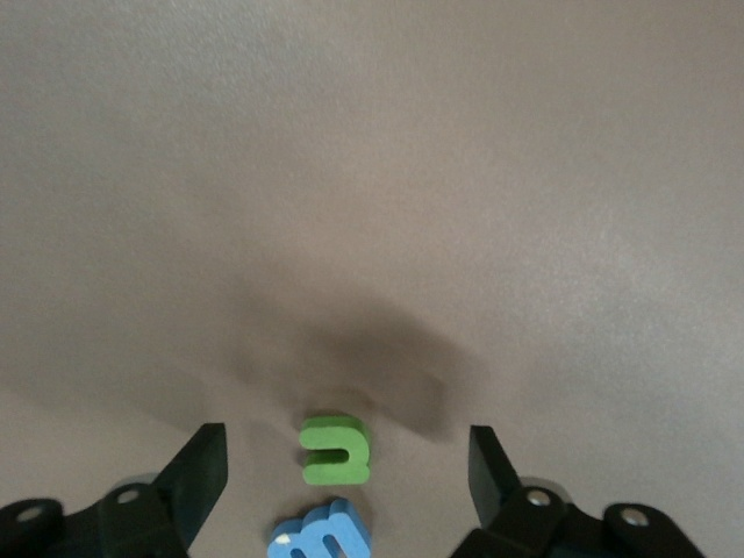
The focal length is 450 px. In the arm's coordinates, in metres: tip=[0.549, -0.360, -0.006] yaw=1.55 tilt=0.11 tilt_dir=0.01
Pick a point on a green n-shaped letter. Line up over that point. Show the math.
Green n-shaped letter: at (336, 449)
Where the gripper would land: (347, 454)
Gap right in the image ≈ -0.004 m
Gap up in the image ≈ 0.001 m
Image right, in the arm's axes = (cos(yaw), sin(yaw)) = (cos(1.55), sin(1.55)) = (0.021, 1.000)
Image up, in the arm's axes = (-sin(yaw), cos(yaw)) = (-1.000, 0.021)
Move = gap right * image right + gap up * image up = -0.004 * (0.021, 1.000) + 0.001 * (-1.000, 0.021) = (-0.001, -0.004) m
New position = tip + move = (0.549, -0.360) + (-0.001, -0.004) = (0.548, -0.364) m
Length of the move = sqrt((-0.001)^2 + (-0.004)^2) = 0.004 m
Lined up before the move (within 0.02 m)? 0.004 < 0.02, so yes
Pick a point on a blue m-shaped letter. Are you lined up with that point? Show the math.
Blue m-shaped letter: at (320, 538)
Where the gripper would land: (347, 454)
Gap right in the image ≈ -0.010 m
Gap up in the image ≈ -0.032 m
Image right, in the arm's axes = (cos(yaw), sin(yaw)) = (cos(1.55), sin(1.55)) = (0.021, 1.000)
Image up, in the arm's axes = (-sin(yaw), cos(yaw)) = (-1.000, 0.021)
Move = gap right * image right + gap up * image up = -0.010 * (0.021, 1.000) + (-0.032) * (-1.000, 0.021) = (0.032, -0.011) m
New position = tip + move = (0.549, -0.360) + (0.032, -0.011) = (0.581, -0.371) m
Length of the move = sqrt(0.032^2 + (-0.011)^2) = 0.034 m
Lined up (within 0.02 m)? 0.034 >= 0.02, so no
